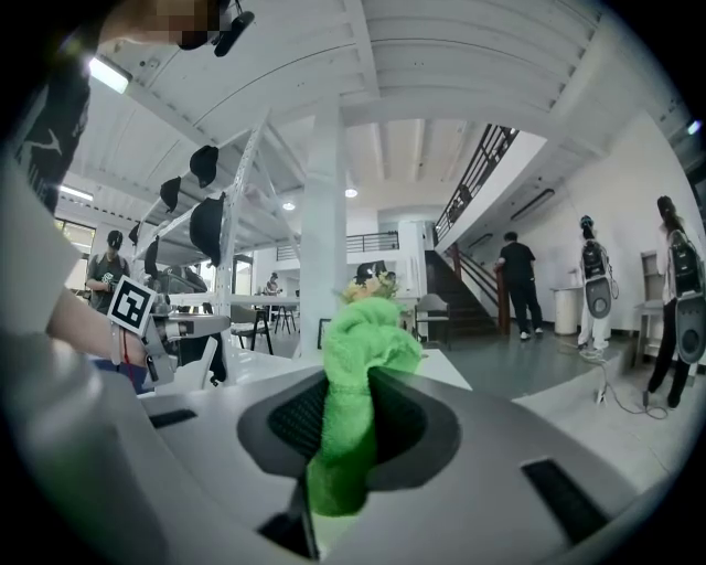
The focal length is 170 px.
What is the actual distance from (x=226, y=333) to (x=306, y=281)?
0.491 meters

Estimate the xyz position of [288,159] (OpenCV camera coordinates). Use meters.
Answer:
(-0.417, -0.770, 0.841)

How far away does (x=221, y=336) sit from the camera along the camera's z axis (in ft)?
1.446

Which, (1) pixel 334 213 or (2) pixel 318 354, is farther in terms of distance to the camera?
(1) pixel 334 213

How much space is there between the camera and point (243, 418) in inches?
1.59

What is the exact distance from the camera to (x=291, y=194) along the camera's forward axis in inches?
45.15

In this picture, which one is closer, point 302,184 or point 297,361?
point 297,361

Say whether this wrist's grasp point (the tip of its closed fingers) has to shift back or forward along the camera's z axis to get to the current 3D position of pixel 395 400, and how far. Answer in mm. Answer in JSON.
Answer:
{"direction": "back", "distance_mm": 36}

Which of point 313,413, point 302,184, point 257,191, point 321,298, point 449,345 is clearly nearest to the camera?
point 313,413

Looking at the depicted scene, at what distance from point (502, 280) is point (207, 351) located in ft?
11.681

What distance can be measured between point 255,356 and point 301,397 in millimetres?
1270

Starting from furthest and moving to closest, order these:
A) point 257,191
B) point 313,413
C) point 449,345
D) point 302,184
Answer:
1. point 449,345
2. point 302,184
3. point 257,191
4. point 313,413

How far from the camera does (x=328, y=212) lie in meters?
0.906

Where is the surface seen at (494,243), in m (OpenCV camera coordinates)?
(3.648, -1.072, 3.553)

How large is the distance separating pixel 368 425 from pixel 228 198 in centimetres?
76.3

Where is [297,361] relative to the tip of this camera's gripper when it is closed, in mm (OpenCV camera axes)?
(-230, 259, 507)

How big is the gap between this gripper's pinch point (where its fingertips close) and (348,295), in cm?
42.2

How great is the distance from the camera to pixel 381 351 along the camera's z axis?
9.8cm

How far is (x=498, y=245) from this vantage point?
3.437 metres

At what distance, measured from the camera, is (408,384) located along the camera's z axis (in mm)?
73

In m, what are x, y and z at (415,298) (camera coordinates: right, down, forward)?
(0.978, 0.240, 2.643)

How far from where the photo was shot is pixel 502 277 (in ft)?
7.637

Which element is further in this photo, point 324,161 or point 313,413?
point 324,161

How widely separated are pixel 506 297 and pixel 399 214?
4775 mm

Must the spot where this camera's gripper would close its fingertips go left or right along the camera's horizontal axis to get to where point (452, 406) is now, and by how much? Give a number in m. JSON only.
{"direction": "right", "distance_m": 0.044}

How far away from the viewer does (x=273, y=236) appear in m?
1.033

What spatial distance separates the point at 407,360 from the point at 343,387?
5.1cm
